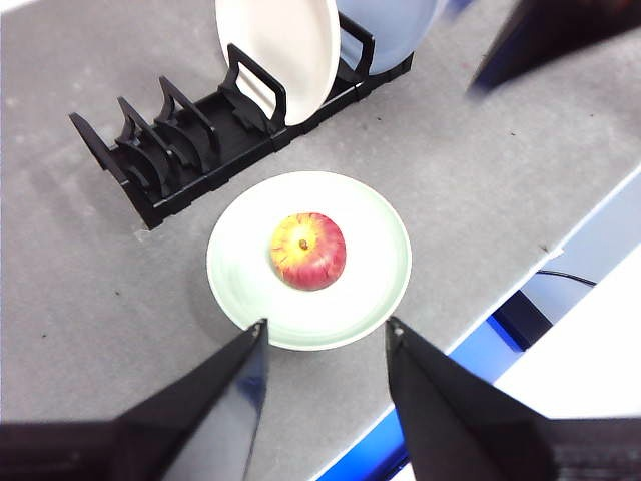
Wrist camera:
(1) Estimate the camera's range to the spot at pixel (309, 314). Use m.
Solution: Maybe 0.439m.
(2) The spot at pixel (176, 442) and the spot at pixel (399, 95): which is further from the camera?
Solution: The spot at pixel (399, 95) is farther.
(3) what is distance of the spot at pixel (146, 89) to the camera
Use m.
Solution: Looks like 0.599m.
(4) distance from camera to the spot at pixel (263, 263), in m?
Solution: Roughly 0.467m.
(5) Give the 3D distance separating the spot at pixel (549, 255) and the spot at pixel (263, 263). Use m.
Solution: Around 0.299m, point to point.
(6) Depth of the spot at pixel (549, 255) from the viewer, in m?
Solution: About 0.480m from the camera.
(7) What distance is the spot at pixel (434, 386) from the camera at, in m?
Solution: 0.090m, roughly.
